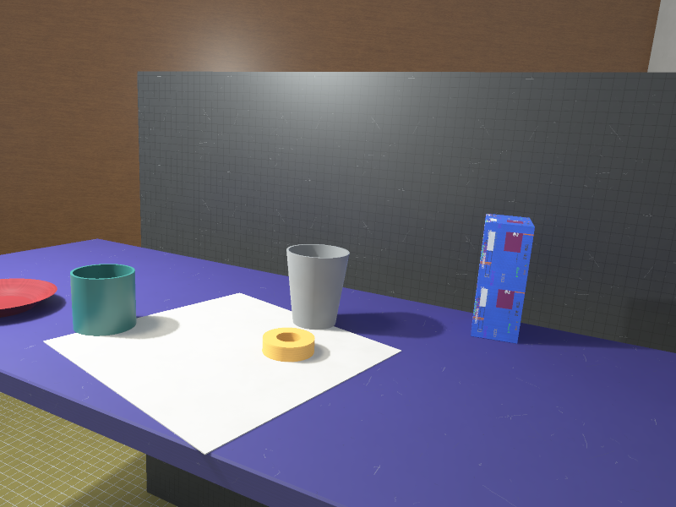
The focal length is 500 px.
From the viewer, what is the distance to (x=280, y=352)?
61.2cm

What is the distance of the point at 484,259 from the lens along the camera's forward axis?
2.339 feet

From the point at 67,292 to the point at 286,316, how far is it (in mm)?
367

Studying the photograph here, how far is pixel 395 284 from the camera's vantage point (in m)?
1.058

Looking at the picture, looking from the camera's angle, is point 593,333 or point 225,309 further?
point 593,333

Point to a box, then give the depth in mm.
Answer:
(502,277), 711 mm

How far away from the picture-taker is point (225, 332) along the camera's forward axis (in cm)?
69.3

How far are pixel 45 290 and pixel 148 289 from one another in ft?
0.503

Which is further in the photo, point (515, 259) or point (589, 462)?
point (515, 259)

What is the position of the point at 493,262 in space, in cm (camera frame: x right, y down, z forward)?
(22.0, 1.3, 71.0)

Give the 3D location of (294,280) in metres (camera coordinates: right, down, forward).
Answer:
(-0.062, 0.038, 0.712)

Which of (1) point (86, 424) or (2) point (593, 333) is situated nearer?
(1) point (86, 424)

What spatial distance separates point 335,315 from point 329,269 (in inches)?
3.14

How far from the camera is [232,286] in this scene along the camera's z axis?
35.86 inches

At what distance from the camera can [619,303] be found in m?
0.879

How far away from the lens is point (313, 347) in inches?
25.16

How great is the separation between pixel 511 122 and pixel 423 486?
699 millimetres

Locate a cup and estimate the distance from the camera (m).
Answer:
[316, 284], 0.699 m

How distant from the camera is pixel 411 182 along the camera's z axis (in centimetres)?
100.5

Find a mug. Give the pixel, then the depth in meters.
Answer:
(103, 299), 0.645 meters
